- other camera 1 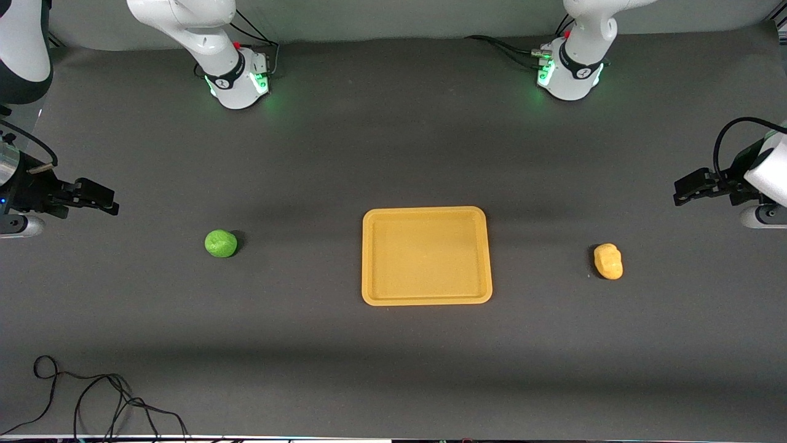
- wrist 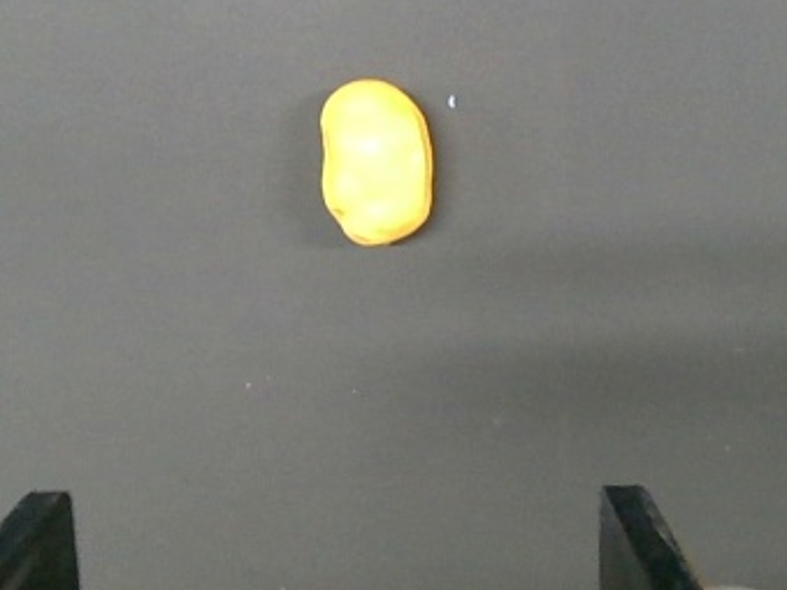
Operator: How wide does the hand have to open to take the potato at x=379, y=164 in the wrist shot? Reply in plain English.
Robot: Side to side, the width of the potato at x=379, y=164 in the wrist shot is about 2.6 inches.
